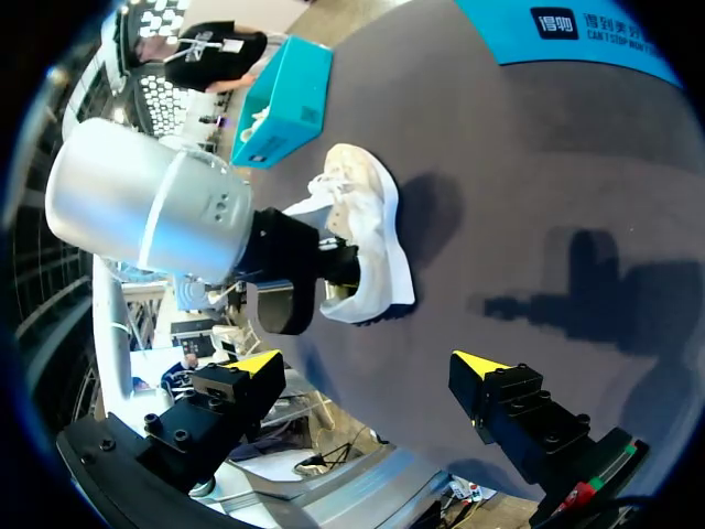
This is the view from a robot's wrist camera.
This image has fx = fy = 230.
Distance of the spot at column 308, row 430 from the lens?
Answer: The spot at column 308, row 430 has a depth from the camera of 2.415 metres.
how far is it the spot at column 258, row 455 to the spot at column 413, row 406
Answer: From the spot at column 258, row 455 to the spot at column 413, row 406 it is 3.036 metres.
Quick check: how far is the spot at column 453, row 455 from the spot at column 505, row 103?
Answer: The direct distance between the spot at column 453, row 455 and the spot at column 505, row 103 works out to 0.520 metres.
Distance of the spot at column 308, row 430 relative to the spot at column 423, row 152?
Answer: The straight-line distance between the spot at column 423, row 152 and the spot at column 308, row 430 is 3.188 metres.
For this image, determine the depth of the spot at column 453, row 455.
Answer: The distance between the lens and the spot at column 453, row 455 is 0.271 metres.
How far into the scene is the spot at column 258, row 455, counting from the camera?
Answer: Relative to the camera, the spot at column 258, row 455 sits at a depth of 1.974 metres.
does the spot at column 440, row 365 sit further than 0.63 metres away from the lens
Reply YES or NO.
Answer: NO
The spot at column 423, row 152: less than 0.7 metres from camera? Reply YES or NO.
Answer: YES
